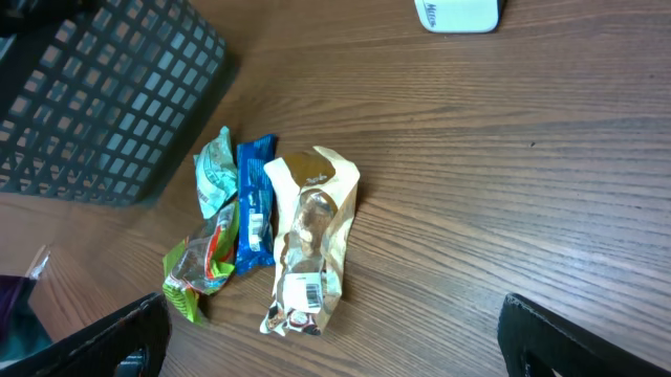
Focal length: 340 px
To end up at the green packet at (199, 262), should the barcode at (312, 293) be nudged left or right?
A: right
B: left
B
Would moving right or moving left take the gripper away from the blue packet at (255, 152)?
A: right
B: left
A
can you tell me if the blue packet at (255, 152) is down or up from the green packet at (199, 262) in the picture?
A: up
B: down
A
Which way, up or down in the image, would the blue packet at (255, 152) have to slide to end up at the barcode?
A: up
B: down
B
